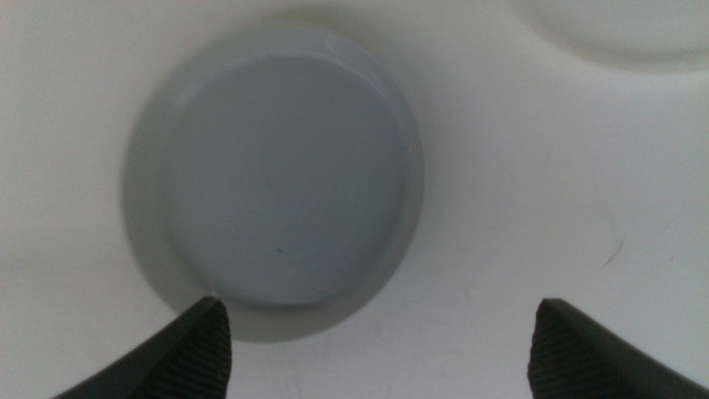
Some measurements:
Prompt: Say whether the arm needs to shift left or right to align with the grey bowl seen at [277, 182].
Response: Left

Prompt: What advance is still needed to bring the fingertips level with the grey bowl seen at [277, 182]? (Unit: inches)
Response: Approx. 7.4 in

